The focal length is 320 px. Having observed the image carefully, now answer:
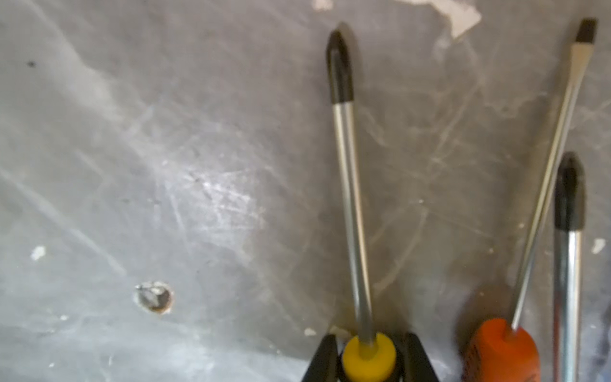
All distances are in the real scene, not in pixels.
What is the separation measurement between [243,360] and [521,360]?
0.076 metres

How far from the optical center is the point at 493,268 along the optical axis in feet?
0.267

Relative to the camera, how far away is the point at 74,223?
8.8cm

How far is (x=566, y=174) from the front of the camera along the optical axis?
6.6 centimetres

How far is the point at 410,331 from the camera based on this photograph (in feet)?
0.301

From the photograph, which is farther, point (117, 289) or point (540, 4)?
point (117, 289)

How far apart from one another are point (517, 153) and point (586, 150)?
17 mm

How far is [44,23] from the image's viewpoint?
70mm

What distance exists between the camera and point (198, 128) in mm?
75

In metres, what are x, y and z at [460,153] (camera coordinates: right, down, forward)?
(0.036, -0.008, 0.070)

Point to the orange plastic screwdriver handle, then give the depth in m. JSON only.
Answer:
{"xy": [499, 380], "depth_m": 0.081}

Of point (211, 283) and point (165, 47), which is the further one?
point (211, 283)

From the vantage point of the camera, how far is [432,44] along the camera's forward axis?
6.2 cm

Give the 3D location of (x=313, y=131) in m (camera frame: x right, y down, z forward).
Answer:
(0.002, -0.013, 0.073)

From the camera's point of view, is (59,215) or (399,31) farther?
(59,215)

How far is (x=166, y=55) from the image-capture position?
2.75 inches

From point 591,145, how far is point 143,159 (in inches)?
4.07
